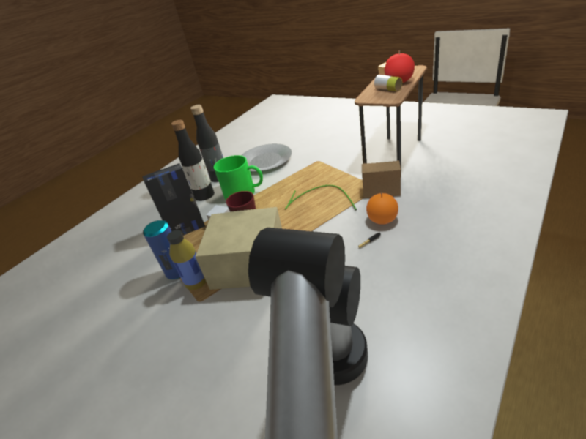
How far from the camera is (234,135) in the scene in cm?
144.3

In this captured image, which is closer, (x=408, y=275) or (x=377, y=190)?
(x=408, y=275)

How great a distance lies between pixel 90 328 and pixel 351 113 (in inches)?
43.03

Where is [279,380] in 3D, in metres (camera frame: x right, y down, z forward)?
(-0.012, 0.141, 0.335)

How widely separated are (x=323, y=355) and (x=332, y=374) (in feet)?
0.066

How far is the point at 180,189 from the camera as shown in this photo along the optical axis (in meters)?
0.915

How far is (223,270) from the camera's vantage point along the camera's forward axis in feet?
2.523

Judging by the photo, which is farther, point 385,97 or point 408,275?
point 385,97

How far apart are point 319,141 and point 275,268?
934mm

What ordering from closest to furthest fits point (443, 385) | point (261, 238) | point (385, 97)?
point (261, 238)
point (443, 385)
point (385, 97)

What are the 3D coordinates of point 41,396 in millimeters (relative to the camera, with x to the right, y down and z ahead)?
(-444, 313, 673)

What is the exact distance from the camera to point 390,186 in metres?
0.941

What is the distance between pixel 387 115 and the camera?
1161mm

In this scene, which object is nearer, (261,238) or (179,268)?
(261,238)

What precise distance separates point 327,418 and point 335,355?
26.9 centimetres

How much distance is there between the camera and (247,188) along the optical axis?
1.055 metres

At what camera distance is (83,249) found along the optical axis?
1014 mm

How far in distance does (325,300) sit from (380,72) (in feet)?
2.820

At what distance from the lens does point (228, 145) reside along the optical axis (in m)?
1.383

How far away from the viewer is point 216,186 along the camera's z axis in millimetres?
1161

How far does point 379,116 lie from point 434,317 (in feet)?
2.878

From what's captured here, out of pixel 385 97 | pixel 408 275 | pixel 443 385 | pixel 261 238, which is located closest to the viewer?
pixel 261 238

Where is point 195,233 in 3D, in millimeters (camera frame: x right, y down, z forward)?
(-251, 35, 981)
